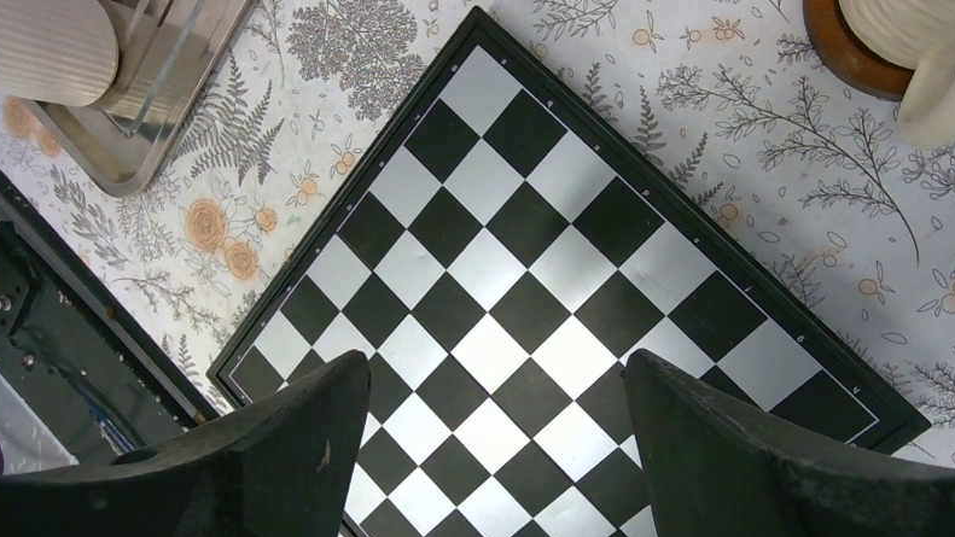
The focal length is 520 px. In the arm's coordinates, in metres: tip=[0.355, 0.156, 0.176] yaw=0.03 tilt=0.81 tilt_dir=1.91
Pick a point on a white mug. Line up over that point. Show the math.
White mug: pixel (941, 36)
Going straight down, the gripper lands at: (583, 298)
Gap right in the image ≈ 0.145 m
Gap up in the image ≈ 0.112 m
Image right, in the arm's axes = (cos(yaw), sin(yaw)) = (cos(0.03), sin(0.03)) = (1.000, 0.030)
Image up, in the arm's axes = (-sin(yaw), cos(yaw)) = (-0.030, 1.000)
Move = gap right * image right + gap up * image up = 0.145 * (1.000, 0.030) + 0.112 * (-0.030, 1.000) = (0.142, 0.116) m
Goal = tip + move = (0.355, 0.156) + (0.142, 0.116) = (0.497, 0.272) m
Length of the move = sqrt(0.142^2 + 0.116^2) = 0.183 m
Already lined up (within 0.02 m)? 0.183 >= 0.02, so no
